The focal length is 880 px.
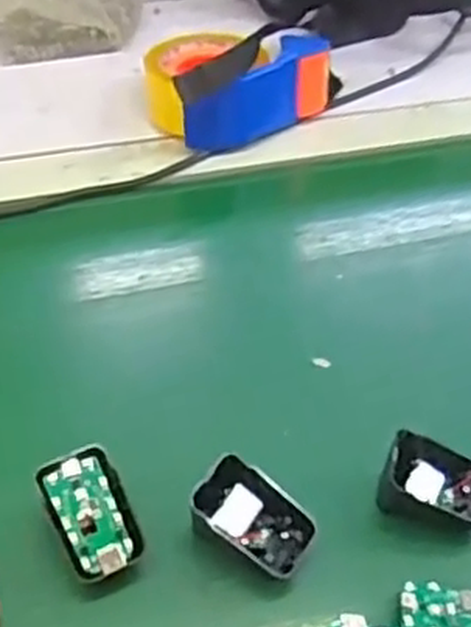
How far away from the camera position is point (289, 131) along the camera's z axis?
0.786 meters

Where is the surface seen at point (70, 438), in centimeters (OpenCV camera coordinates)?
(-13.9, 10.5, 74.1)

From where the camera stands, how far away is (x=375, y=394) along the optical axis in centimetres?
65.7

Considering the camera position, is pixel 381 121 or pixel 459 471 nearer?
pixel 459 471

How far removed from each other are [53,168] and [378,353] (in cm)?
29.5

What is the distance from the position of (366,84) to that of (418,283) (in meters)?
0.251

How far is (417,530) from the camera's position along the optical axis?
0.531 metres

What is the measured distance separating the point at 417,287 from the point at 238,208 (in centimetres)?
22.2

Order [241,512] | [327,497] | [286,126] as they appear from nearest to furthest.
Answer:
[241,512]
[327,497]
[286,126]

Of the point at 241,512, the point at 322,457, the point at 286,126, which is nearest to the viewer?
the point at 241,512

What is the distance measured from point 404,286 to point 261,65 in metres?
0.220

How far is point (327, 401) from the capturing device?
67.7 cm

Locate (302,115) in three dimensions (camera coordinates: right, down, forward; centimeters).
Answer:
(5.9, -17.5, 77.1)

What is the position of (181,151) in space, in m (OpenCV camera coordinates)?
(-0.046, -0.137, 0.737)

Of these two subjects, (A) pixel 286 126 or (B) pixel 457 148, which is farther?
(B) pixel 457 148

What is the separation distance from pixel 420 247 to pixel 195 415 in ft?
0.740

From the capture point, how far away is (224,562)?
1.705 feet

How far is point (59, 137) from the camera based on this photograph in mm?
745

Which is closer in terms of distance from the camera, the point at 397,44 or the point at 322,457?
the point at 322,457

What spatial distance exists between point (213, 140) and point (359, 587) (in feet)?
1.297

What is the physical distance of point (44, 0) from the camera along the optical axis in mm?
766

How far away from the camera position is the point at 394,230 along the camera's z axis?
699 millimetres

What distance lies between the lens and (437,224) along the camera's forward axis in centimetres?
71.7
